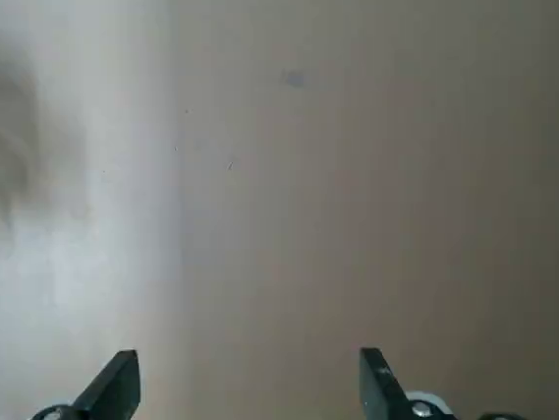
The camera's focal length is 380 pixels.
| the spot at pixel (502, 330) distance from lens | 60 cm |
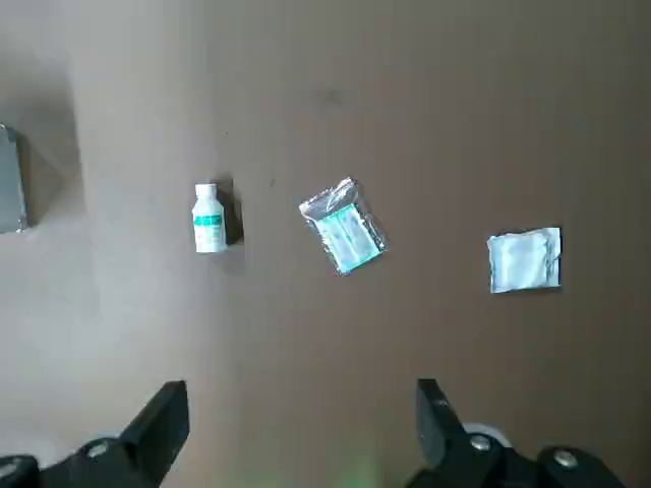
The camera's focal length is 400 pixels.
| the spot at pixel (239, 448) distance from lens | 67 cm |
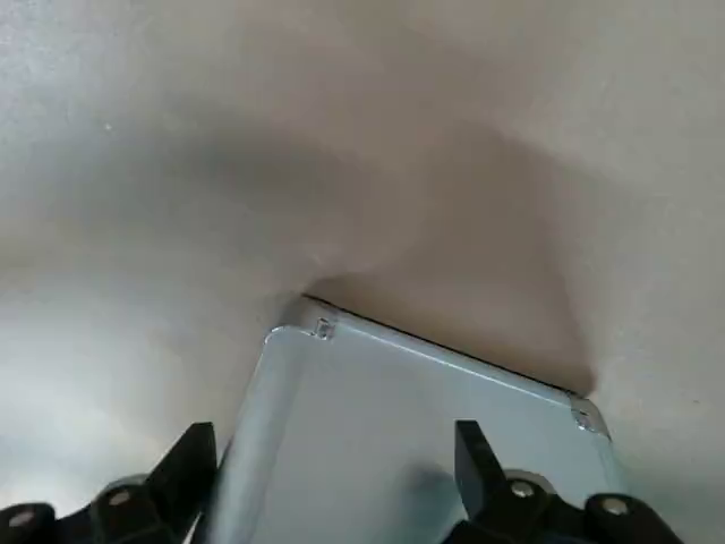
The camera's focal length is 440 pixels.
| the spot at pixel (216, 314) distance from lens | 21 cm |
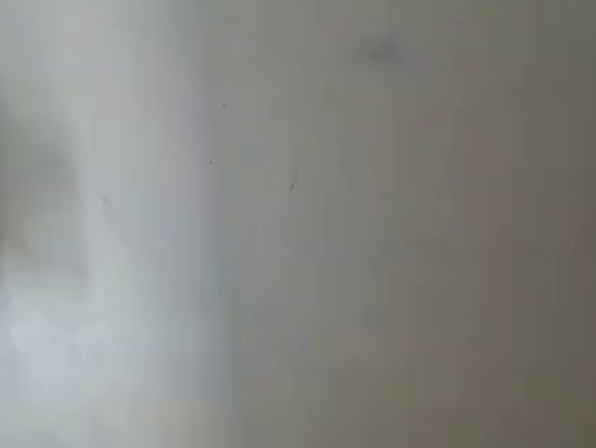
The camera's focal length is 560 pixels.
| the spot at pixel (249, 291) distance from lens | 59 cm |
